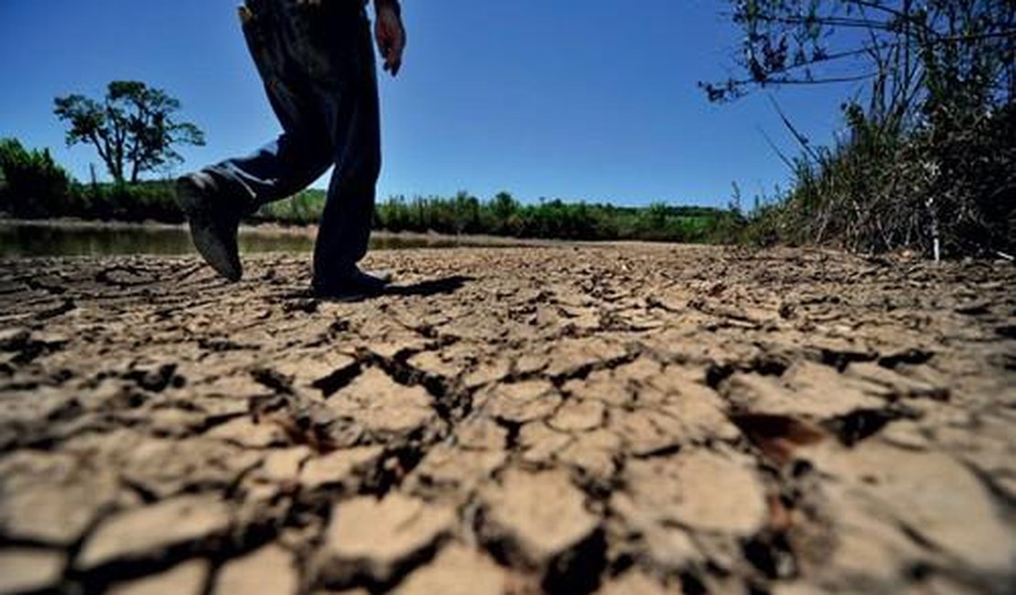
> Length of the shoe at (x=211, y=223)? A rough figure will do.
About 0.3 metres.
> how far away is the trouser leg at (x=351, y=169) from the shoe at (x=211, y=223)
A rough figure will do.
I'd say 0.4 metres.
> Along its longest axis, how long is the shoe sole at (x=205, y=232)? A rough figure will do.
Roughly 0.3 metres at its longest.
